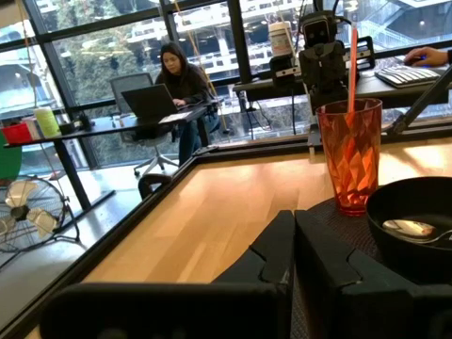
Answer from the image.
Which way the laptop at (151, 103) moves to reach the spoon at (416, 232), left or right in the image: right.
the depth move for the spoon at (416, 232) to reach the laptop at (151, 103), relative to the camera, is farther
With the laptop at (151, 103) as the reference, the orange faceted cup at (349, 128) lies to the right in the picture.
The vertical direction in the picture that takes the orange faceted cup at (349, 128) to the spoon at (416, 232) is down.
Compared with the laptop at (151, 103), the orange faceted cup at (349, 128) is, in distance from the camera, closer.
